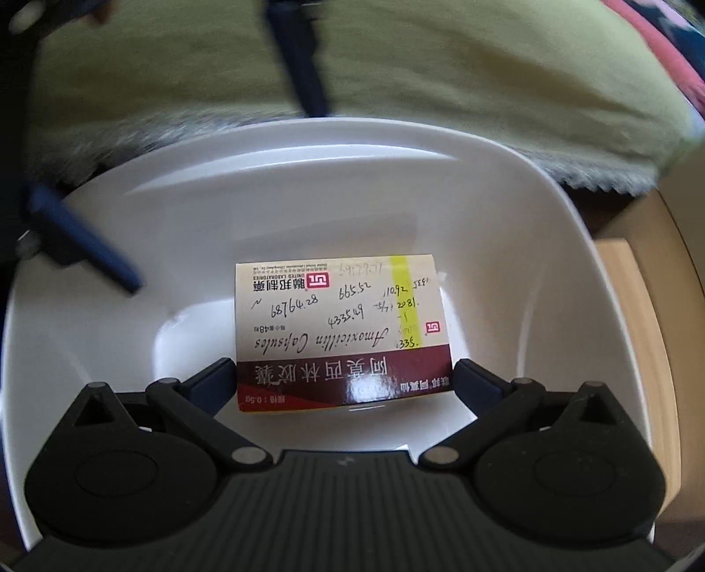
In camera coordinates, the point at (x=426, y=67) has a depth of 233 millimeters.
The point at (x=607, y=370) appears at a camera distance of 112 millimeters.
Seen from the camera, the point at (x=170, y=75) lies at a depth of 184 millimeters.
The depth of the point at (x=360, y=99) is 258 millimeters.
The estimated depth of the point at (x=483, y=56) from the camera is 221 millimeters.
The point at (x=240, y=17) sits 160 millimeters from the camera.
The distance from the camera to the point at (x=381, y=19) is 184 millimeters.
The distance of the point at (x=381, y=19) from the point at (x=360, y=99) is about 82 millimeters.
